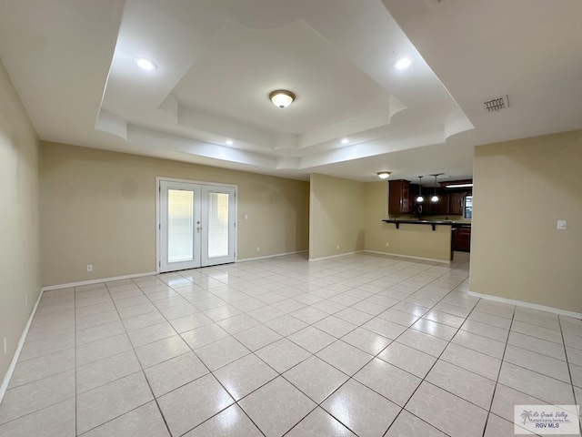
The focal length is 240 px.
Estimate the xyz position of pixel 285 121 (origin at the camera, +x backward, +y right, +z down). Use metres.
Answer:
(-3.99, -0.08, -1.62)

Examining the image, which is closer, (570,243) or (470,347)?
(470,347)

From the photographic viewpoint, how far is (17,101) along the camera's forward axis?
2332 mm

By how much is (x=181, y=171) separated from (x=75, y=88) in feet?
10.2

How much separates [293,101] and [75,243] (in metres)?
4.35

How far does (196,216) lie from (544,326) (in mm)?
6041

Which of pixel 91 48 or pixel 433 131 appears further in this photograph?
pixel 433 131

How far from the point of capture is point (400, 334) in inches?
103

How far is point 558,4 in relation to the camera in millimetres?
1264

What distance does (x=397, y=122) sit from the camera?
336 centimetres

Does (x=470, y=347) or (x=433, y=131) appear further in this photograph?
(x=433, y=131)

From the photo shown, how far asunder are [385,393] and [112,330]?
2.83 meters

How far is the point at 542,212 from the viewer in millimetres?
3332

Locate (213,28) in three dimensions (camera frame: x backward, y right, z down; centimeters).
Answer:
(-166, -54, -132)

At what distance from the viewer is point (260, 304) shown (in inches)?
136

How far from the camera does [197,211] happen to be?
5551 mm

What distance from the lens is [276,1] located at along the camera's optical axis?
54.7 inches

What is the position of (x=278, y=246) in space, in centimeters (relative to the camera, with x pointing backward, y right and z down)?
(-731, -38, 85)

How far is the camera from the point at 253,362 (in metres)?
2.11

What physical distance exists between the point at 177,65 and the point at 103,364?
2.71 metres

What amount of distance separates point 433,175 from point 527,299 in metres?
4.34

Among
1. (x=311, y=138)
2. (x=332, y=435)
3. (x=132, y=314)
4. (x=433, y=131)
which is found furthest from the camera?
(x=311, y=138)

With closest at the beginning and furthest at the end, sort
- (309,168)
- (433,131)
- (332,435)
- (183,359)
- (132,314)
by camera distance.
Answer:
(332,435)
(183,359)
(132,314)
(433,131)
(309,168)
